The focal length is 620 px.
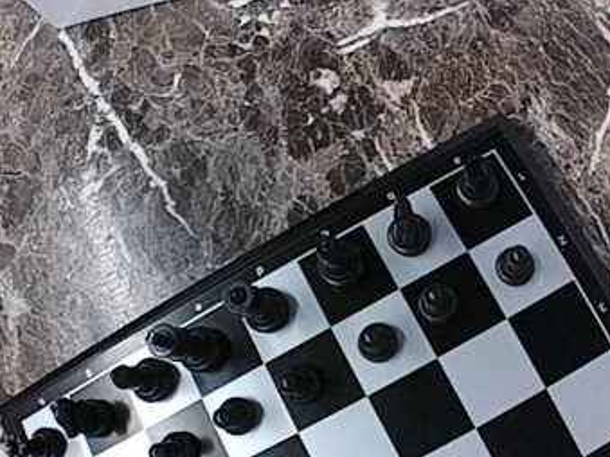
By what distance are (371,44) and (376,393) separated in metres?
0.169

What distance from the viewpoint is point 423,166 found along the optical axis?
10.07 inches

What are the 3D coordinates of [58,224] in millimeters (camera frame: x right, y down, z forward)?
(-133, -4, 316)

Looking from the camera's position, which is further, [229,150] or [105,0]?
[105,0]

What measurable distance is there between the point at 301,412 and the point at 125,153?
0.166m

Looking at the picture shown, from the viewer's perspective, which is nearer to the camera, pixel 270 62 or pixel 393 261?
pixel 393 261

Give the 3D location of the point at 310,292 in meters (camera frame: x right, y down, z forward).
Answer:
(0.002, 0.026, 0.253)

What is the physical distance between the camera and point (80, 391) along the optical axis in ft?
0.879

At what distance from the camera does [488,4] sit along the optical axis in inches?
11.39

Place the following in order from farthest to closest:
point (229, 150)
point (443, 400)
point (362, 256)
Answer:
point (229, 150) → point (362, 256) → point (443, 400)

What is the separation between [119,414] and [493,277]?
0.566 ft

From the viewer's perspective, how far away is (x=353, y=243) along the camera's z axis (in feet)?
0.812

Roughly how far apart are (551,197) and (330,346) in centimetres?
11.0

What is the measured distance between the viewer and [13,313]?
1.015ft

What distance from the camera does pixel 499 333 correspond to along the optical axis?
0.229 meters

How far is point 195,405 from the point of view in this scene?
0.826 feet

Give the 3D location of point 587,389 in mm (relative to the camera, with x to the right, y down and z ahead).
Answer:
(109, 61, 215)

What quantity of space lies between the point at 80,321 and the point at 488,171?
0.681 ft

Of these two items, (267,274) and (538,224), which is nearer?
(538,224)

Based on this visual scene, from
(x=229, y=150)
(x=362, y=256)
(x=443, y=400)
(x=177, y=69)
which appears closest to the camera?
(x=443, y=400)

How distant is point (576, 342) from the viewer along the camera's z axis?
0.221m

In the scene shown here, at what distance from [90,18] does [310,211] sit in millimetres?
192

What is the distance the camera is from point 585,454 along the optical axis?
0.208 metres
